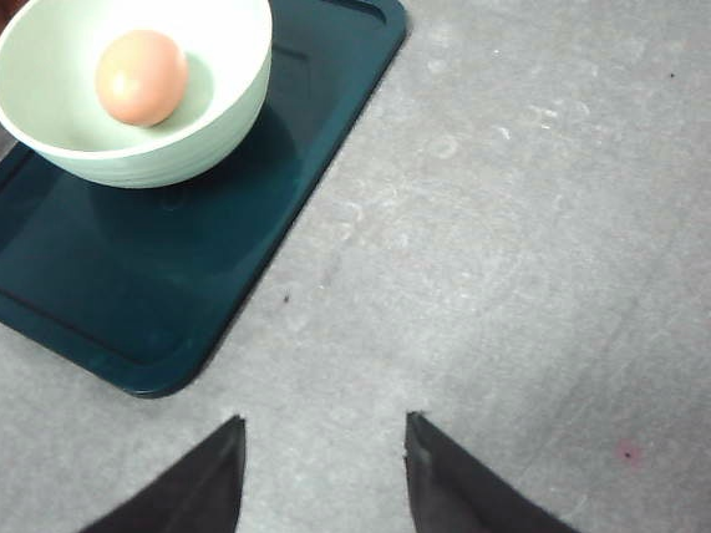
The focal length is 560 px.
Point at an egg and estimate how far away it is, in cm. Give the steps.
Location: (142, 69)
Endpoints: (132, 123), (150, 31)
Size in pixels = √((150 - 132)² + (123 - 31)²) = 94 px
Real size ≈ 4.8 cm
Depth = focal length × real size / size in pixels = 560 × 4.8 / 94 = 28.6 cm
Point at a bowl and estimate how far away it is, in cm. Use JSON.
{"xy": [47, 50], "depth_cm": 27.6}
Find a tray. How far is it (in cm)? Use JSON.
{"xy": [128, 280], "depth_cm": 27.6}
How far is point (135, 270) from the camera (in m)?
0.278
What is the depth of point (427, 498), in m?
0.103
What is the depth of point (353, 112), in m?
0.304
